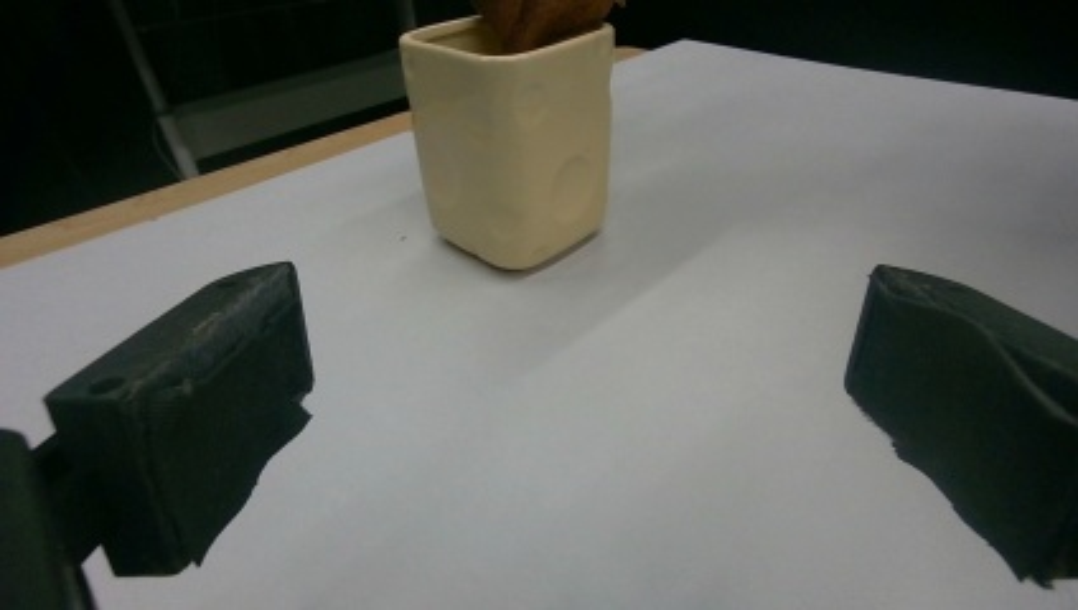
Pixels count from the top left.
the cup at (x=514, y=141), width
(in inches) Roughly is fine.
Looks like 4 in.

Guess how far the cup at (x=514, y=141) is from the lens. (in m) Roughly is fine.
It's 0.24 m away.

